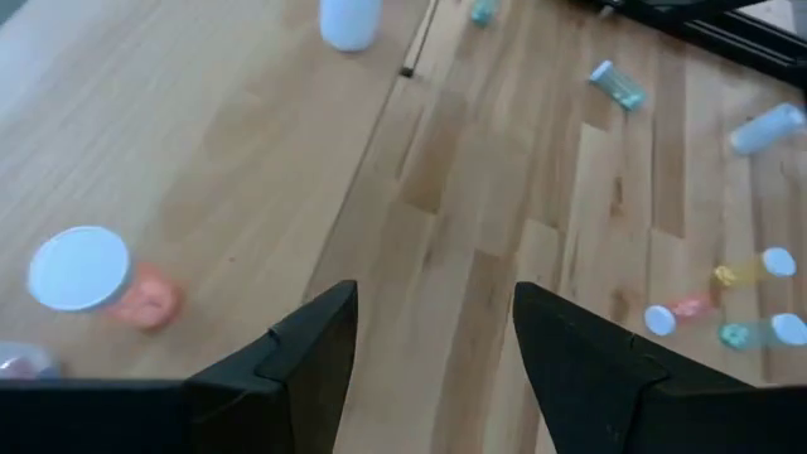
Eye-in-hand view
[request] Would you say the white bottle is left or right of the gripper?
[reply] left
[request] In the direction the gripper is pointing, how far off is the white bottle? Don't use digits.
[reply] sixteen centimetres
[request] With depth held fixed, what translation aligns the gripper with the white cap? Don't use digits.
[reply] ten centimetres left, then zero centimetres up
